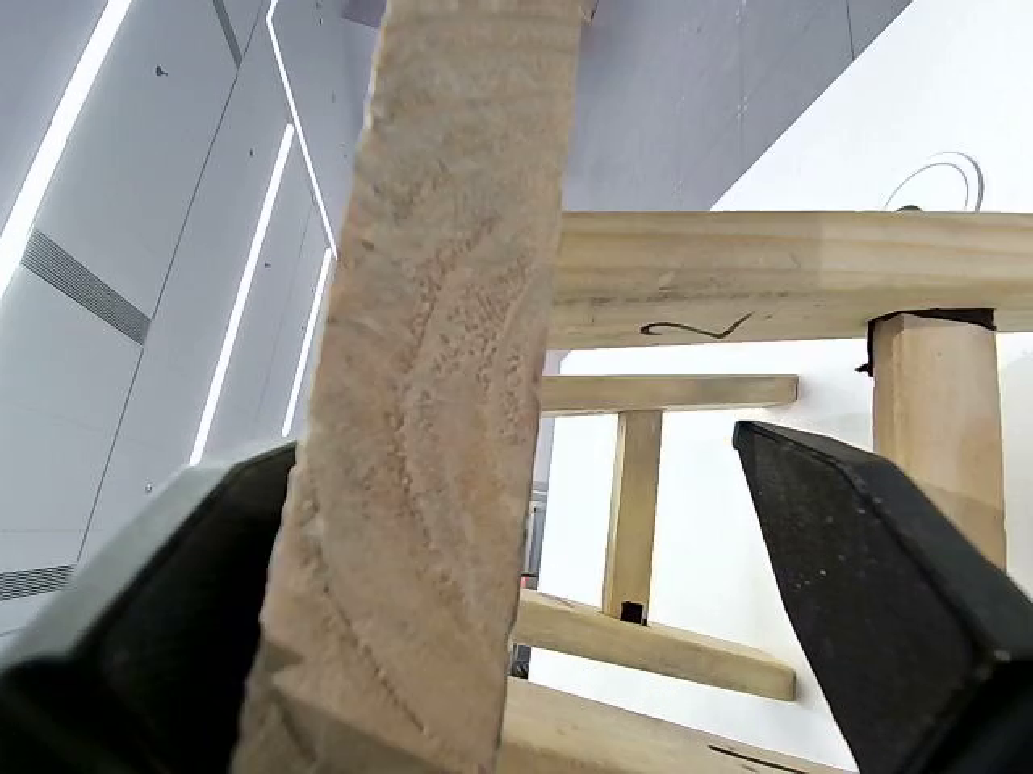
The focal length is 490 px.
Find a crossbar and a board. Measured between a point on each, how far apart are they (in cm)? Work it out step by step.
Crossbar: at (664, 644), depth ≈ 25.3 cm
Board: at (438, 371), depth ≈ 7.0 cm
Difference in the image plane ≈ 15.0 cm
Depth difference = 25.3 - 7.0 = 18.3 cm
Distance = √(difference in the image plane² + depth difference²) = √(15.0² + 18.3²) = 23.7 cm
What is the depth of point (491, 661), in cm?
6.6
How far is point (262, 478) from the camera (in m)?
0.073
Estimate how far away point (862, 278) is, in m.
0.108
